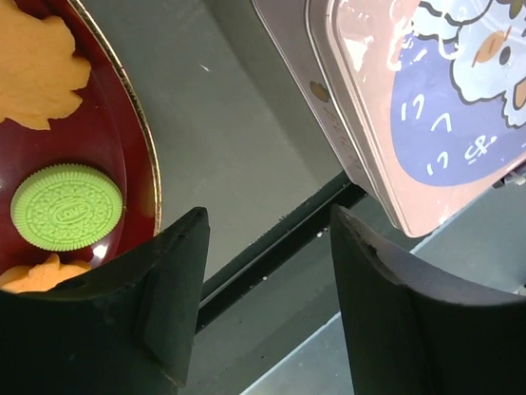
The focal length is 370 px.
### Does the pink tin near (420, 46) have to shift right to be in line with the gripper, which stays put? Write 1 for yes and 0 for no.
0

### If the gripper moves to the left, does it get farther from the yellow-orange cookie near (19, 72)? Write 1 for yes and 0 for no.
0

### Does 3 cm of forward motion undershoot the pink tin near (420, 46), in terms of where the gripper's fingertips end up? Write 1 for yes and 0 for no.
1

